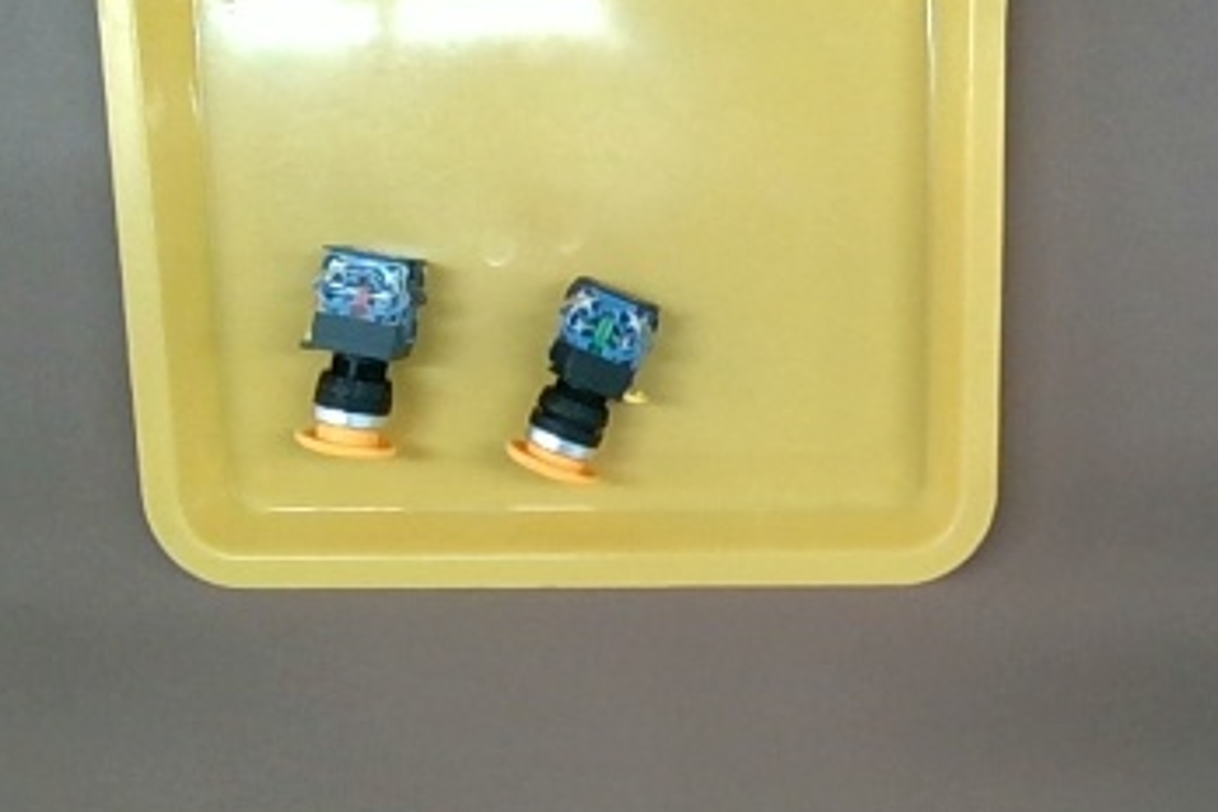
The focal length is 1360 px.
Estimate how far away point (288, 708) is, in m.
0.572
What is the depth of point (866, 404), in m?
0.549
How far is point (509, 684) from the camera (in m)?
0.569
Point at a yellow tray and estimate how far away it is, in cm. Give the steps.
Location: (698, 96)
Endpoints: (119, 236), (1000, 229)
Span in the image = sqrt((1000 - 119)**2 + (236 - 229)**2) = 881 px
True span ~ 33.8 cm
Depth = focal length * true span / span in the image = 1360 * 33.8 / 881 = 52.2 cm
